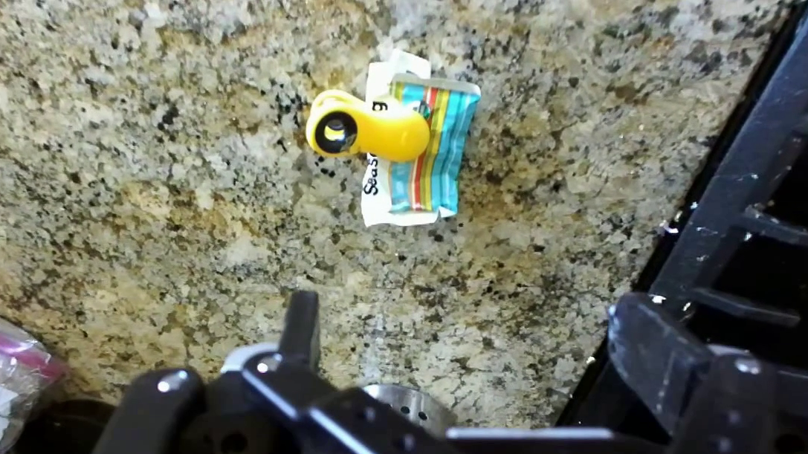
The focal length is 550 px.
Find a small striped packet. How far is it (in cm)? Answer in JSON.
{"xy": [424, 192], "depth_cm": 35.4}
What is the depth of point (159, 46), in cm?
33.7
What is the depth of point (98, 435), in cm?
53.0
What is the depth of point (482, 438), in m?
0.10
